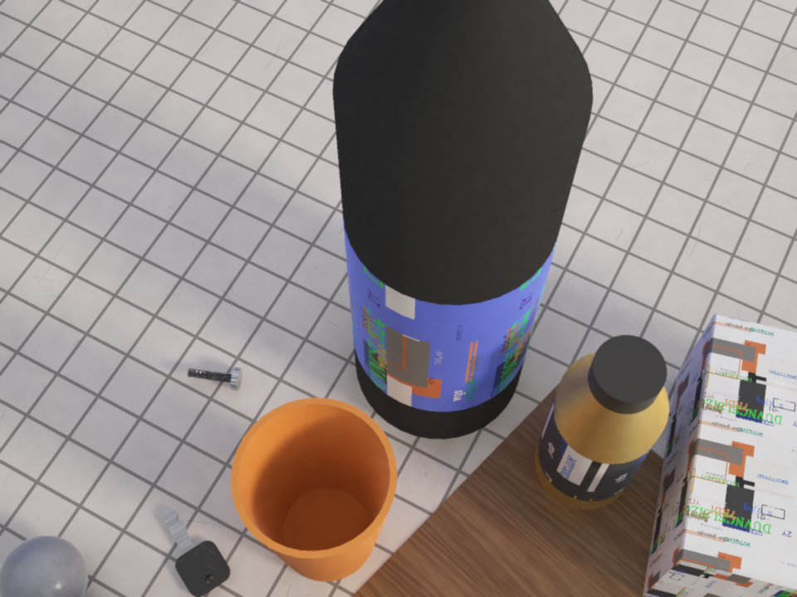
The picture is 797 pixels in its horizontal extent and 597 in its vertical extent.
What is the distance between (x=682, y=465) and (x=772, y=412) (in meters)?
0.046

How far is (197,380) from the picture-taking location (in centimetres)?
56.1

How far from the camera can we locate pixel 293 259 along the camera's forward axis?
59.4cm

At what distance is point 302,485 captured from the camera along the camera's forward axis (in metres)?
0.520

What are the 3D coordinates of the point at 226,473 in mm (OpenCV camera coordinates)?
(-87, 89, 538)

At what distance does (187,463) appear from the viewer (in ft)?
1.772

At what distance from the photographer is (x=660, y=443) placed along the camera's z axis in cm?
54.6

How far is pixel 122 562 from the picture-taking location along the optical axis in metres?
0.517

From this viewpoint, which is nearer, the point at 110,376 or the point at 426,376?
the point at 426,376

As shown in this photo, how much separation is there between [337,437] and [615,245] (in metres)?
0.212

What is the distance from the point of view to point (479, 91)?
318 millimetres

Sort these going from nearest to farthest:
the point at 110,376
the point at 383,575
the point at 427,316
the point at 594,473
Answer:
the point at 427,316 → the point at 594,473 → the point at 383,575 → the point at 110,376

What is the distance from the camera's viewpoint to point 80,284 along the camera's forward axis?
0.586 m

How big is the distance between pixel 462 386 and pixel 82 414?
0.206 meters

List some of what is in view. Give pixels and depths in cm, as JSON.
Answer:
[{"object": "cup", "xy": [315, 485], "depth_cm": 52.6}, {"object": "bolt", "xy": [219, 376], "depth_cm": 55.3}]

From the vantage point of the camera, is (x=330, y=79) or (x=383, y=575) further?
(x=330, y=79)

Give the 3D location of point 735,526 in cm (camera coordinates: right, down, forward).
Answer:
(14.3, 9.6, 44.9)

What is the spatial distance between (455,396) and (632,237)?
0.559 feet
